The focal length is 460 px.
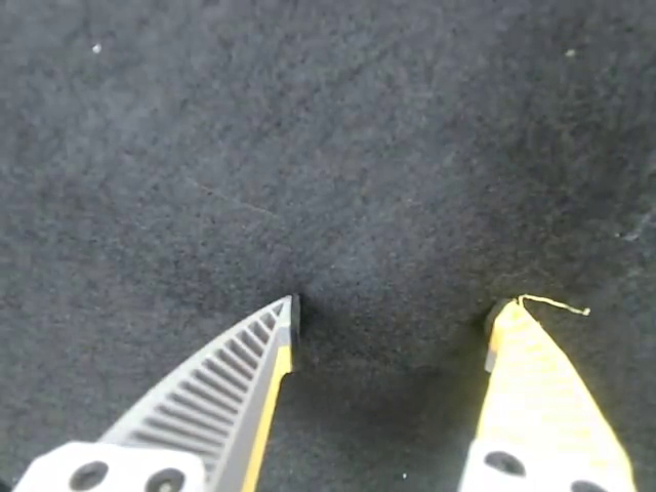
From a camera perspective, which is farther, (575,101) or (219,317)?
(219,317)

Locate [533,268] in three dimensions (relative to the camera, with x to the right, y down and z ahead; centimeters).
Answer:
(5.9, 0.8, 12.7)

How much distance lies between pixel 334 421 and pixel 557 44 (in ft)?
0.42

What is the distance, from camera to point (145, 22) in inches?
4.63

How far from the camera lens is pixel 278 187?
0.427 feet

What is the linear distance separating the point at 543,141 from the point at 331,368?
90 mm

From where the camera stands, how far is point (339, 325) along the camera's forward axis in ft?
0.46

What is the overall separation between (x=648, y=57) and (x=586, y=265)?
0.05 m

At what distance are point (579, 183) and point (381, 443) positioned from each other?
0.10 metres

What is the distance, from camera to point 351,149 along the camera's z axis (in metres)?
0.12

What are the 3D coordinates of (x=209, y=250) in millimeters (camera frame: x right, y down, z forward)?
(-32, 3, 141)

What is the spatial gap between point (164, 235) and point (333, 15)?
0.08m

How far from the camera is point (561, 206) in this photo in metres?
0.12

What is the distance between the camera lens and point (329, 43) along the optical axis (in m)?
0.11

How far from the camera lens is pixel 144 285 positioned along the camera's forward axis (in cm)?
14.8

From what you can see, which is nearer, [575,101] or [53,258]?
[575,101]

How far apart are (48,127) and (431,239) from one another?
0.362ft

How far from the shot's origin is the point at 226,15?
0.377ft

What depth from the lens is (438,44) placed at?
4.30 inches

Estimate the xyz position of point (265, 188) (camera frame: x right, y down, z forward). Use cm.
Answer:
(-1.4, -1.5, 13.1)
